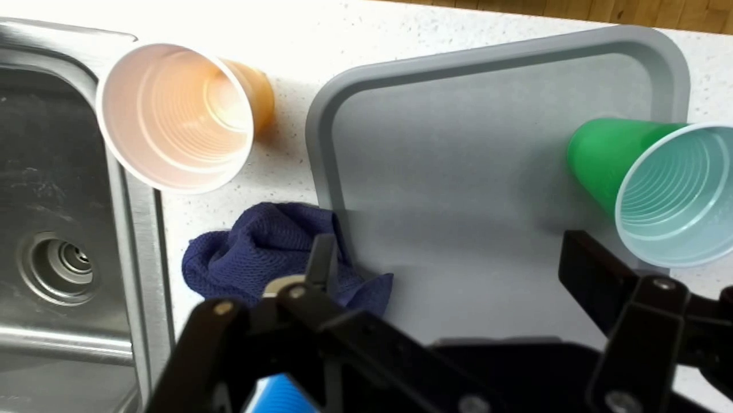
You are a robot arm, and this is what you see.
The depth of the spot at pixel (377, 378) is 8.1 cm.
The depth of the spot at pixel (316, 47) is 34.1 cm.
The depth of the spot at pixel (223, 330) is 9.8 cm.
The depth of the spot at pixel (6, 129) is 51.2 cm.
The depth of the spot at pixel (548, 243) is 39.0 cm.
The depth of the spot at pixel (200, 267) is 36.8 cm.
